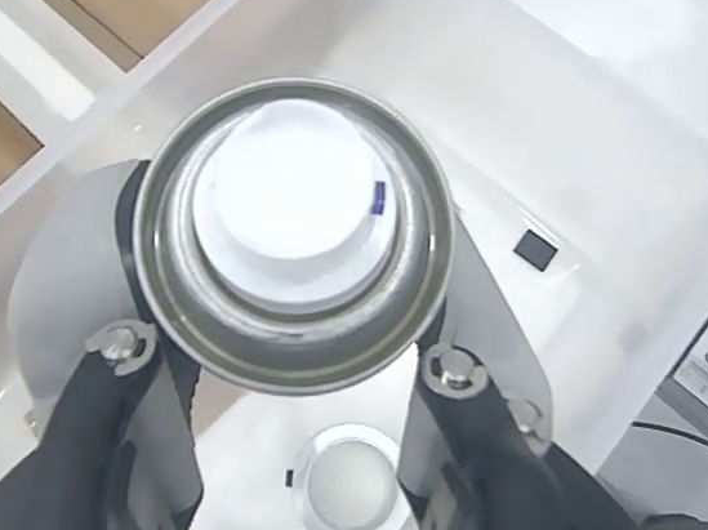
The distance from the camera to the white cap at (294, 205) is 8.6 centimetres.
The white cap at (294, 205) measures 2.9 centimetres across.
